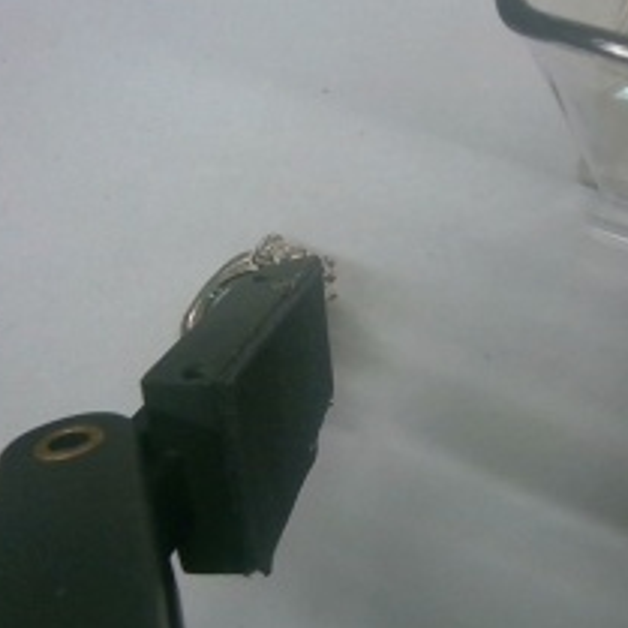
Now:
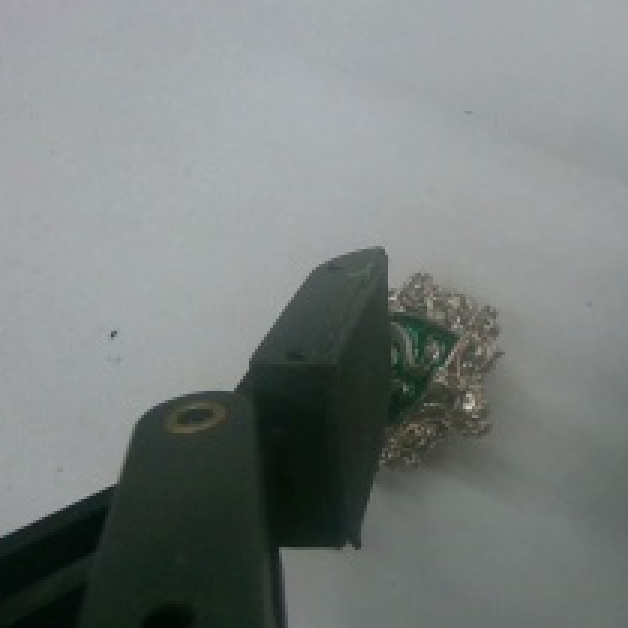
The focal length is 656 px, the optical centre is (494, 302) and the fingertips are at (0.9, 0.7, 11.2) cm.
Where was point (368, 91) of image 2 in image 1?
[231, 75]
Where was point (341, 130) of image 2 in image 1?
[205, 112]
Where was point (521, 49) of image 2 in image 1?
[374, 29]
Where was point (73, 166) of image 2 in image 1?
out of view
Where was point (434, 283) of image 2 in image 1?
[283, 242]
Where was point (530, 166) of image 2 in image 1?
[380, 135]
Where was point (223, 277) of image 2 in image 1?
[93, 253]
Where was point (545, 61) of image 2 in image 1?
[396, 39]
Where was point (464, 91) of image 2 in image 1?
[321, 71]
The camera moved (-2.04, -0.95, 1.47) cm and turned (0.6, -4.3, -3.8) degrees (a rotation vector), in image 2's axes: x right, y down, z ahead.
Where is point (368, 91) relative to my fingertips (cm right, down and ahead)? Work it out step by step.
In image 1: (231, 75)
Lens distortion: small
Without the rotation = (231, 75) rotated by (-0.6, 4.3, 3.8) degrees = (302, 74)
Parallax in x = 302 - 368 = -66 px
Pixels from centre = 302 - 494 = -192 px
Depth = (focal length * move right - pixels from centre * move ahead) / parallax = (656 * (-2.04) - (-192) * 1.47) / (-66) = (-1338.24 - (-282.24)) / (-66) = -1056 / (-66) = 16.0 cm
Right of the camera = (x - centre x) * depth / focal length = (368 - 494) * 16.0 / 656 = -3.1 cm
Down from the camera = (y - centre y) * depth / focal length = (91 - 302) * 16.0 / 656 = -5.1 cm
From the fingertips = (right, down, depth) - fingertips = (-3.1, -5.1, 16.0) - (0.9, 0.7, 11.2) = (-4.0, -5.8, 4.8) cm
Between the fingers? no
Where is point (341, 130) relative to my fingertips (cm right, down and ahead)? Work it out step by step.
In image 1: (205, 112)
Lens distortion: small
Without the rotation = (205, 112) rotated by (-0.6, 4.3, 3.8) degrees = (275, 108)
Parallax in x = 275 - 341 = -66 px
Pixels from centre = 275 - 494 = -219 px
Depth = (focal length * move right - pixels from centre * move ahead) / parallax = (656 * (-2.04) - (-219) * 1.47) / (-66) = (-1338.24 - (-321.93)) / (-66) = -1016.31 / (-66) = 15.4 cm
Right of the camera = (x - centre x) * depth / focal length = (341 - 494) * 15.4 / 656 = -3.6 cm
Down from the camera = (y - centre y) * depth / focal length = (130 - 302) * 15.4 / 656 = -4.0 cm
From the fingertips = (right, down, depth) - fingertips = (-3.6, -4.0, 15.4) - (0.9, 0.7, 11.2) = (-4.5, -4.7, 4.2) cm
Between the fingers? no
